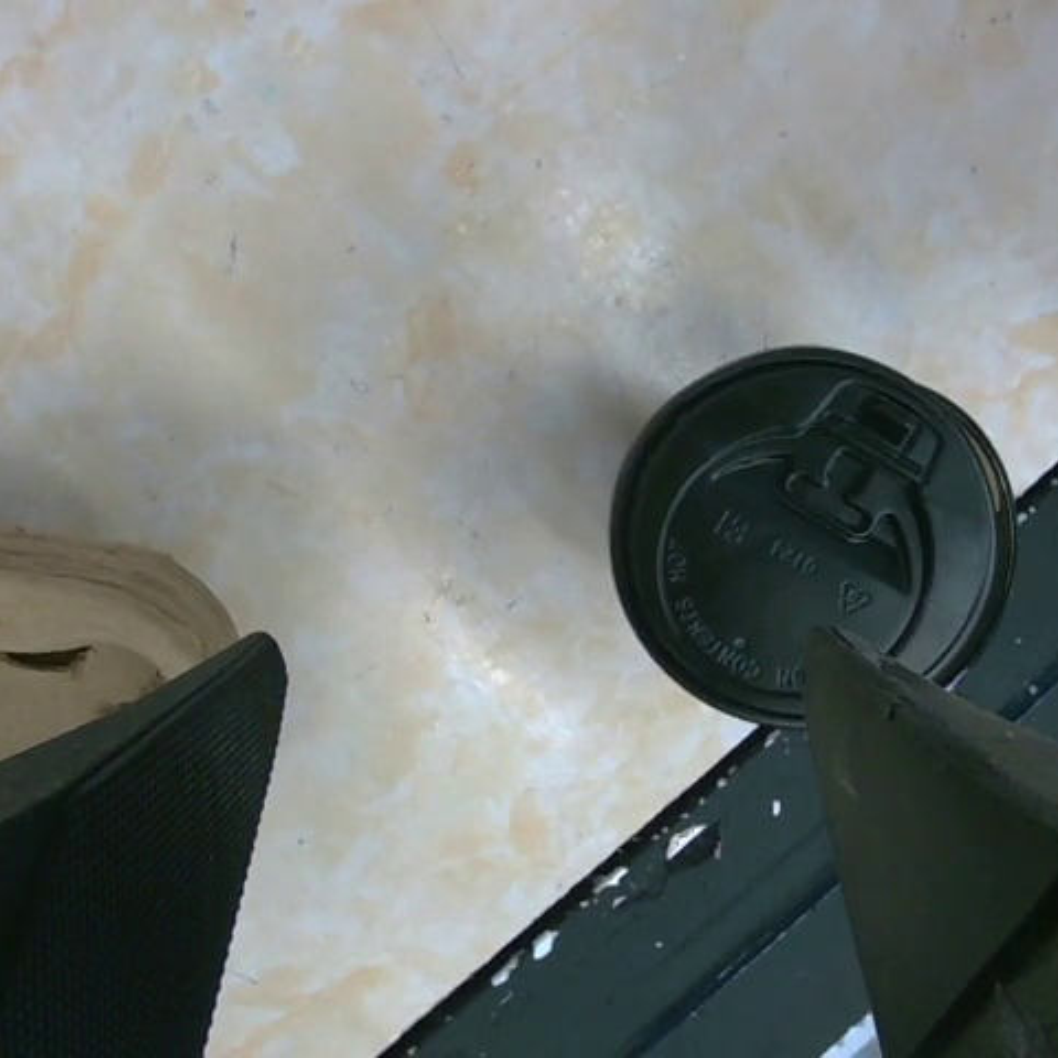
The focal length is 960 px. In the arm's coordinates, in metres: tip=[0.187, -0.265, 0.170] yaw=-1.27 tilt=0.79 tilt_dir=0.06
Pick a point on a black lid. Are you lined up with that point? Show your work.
Black lid: pixel (816, 497)
Spot straight below the gripper: (429, 538)
Gap right in the picture ≈ 0.076 m
Gap up in the picture ≈ 0.019 m
Picture right, in the arm's axes = (cos(yaw), sin(yaw)) = (cos(-1.27), sin(-1.27)) = (0.296, -0.955)
Picture up, in the arm's axes = (-sin(yaw), cos(yaw)) = (0.955, 0.296)
Move = gap right · picture right + gap up · picture up = 0.076 · (0.296, -0.955) + 0.019 · (0.955, 0.296) = (0.041, -0.067) m
New position = tip + move = (0.187, -0.265) + (0.041, -0.067) = (0.228, -0.332) m
Distance to move = √(0.041² + (-0.067)²) = 0.079 m
Lined up (within 0.02 m)? 0.079 ≥ 0.02, so no
